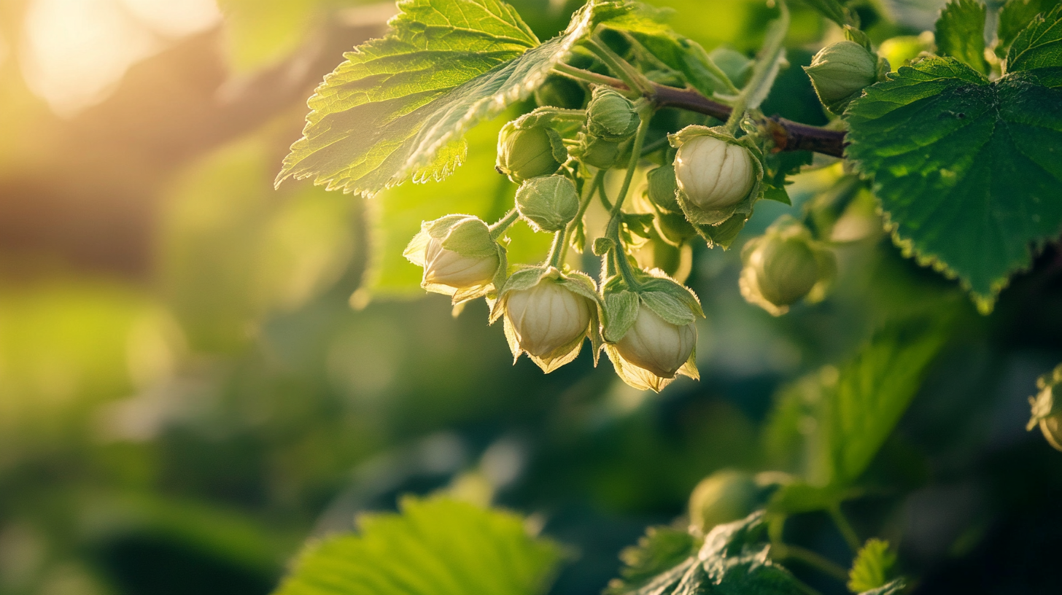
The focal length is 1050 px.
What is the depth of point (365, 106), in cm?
21.3
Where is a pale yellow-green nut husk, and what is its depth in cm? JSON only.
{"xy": [454, 254], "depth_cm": 21.7}
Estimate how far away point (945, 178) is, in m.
0.197
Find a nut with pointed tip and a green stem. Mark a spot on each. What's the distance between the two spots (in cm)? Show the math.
Nut with pointed tip: at (548, 315), depth ≈ 21.1 cm
Green stem: at (622, 197), depth ≈ 22.0 cm
Difference across the image ≈ 2.9 cm
Depth difference = 22.0 - 21.1 = 0.9 cm
Distance = sqrt(difference across the image^2 + depth difference^2) = sqrt(2.9^2 + 0.9^2) = 3.0 cm
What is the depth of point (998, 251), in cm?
18.4
